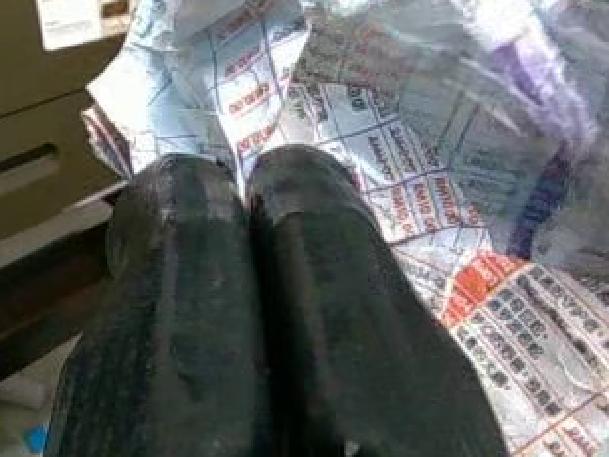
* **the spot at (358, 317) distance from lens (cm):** 6.8
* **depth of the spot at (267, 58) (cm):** 11.2
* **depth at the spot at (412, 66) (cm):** 12.8
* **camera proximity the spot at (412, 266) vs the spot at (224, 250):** spot at (224, 250)
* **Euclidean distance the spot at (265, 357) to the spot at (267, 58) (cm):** 5.6
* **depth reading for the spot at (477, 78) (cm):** 12.7
